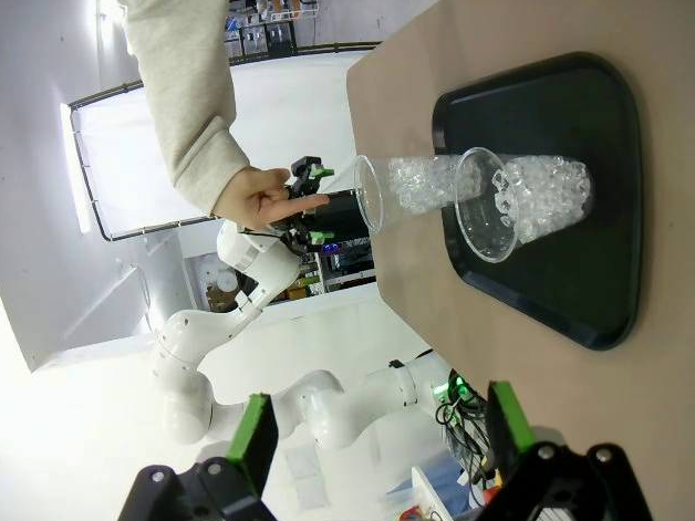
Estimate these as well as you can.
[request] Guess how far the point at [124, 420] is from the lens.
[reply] 125.6 centimetres
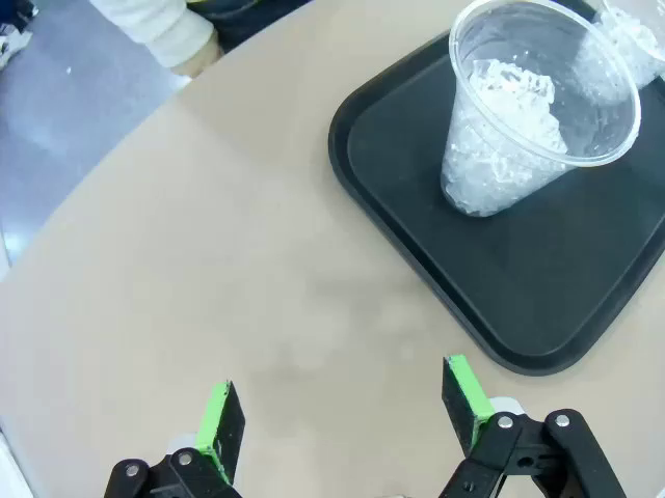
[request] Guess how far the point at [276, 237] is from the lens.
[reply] 28.4 centimetres
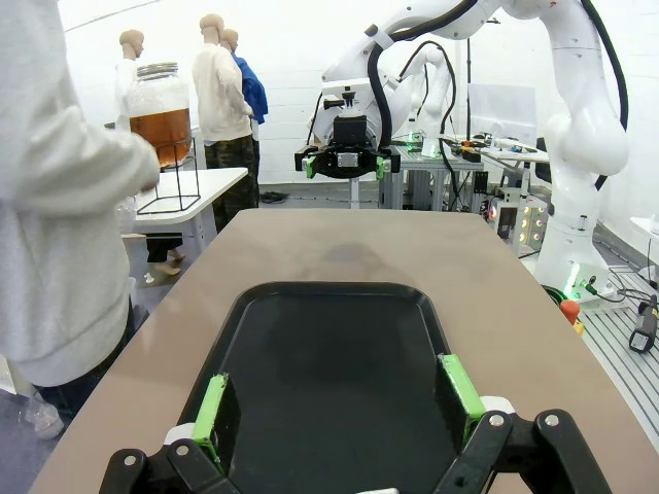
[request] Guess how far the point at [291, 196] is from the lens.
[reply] 435.8 centimetres
